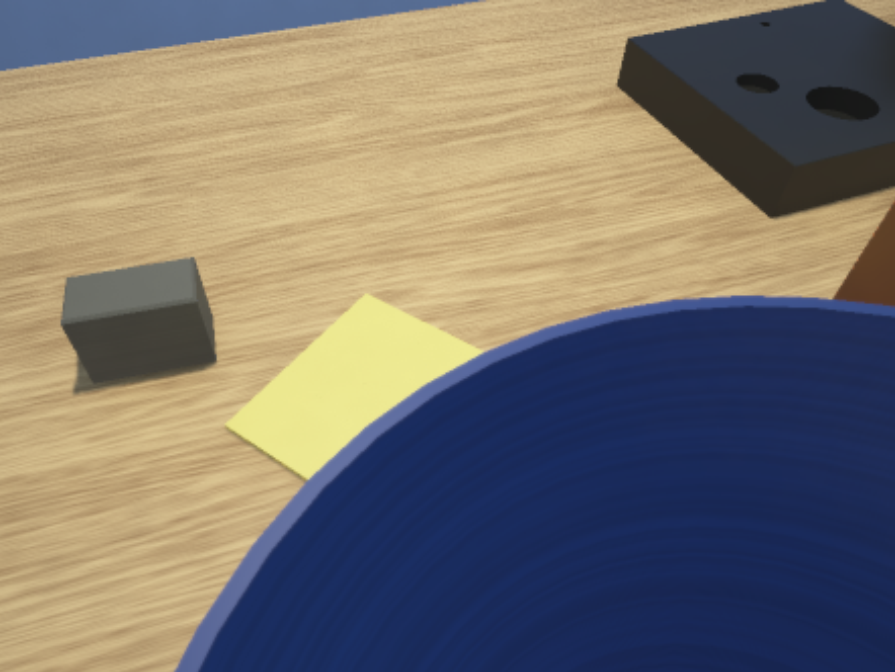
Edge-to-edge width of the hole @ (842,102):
4 centimeters
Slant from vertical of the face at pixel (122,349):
0 deg
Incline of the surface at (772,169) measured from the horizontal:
90 deg
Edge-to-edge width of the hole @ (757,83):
2 centimeters
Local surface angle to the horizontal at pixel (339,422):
0 deg
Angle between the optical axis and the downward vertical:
43 deg
